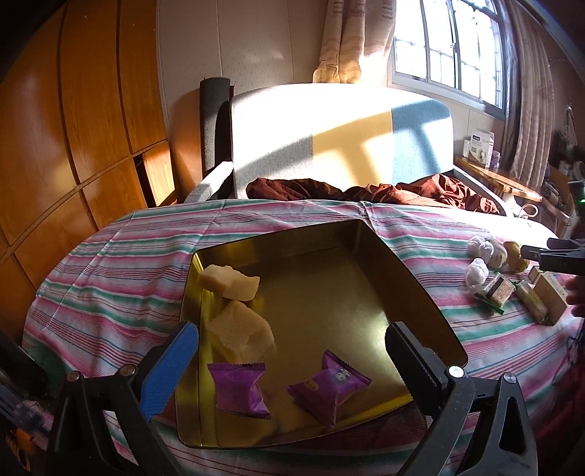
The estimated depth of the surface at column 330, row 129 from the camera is 0.88 m.
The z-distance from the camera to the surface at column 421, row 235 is 0.40 m.
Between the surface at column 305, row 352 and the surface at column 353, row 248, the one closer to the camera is the surface at column 305, row 352.
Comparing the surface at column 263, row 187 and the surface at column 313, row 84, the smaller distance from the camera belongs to the surface at column 263, row 187.
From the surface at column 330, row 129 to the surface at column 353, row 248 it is 0.75 m.
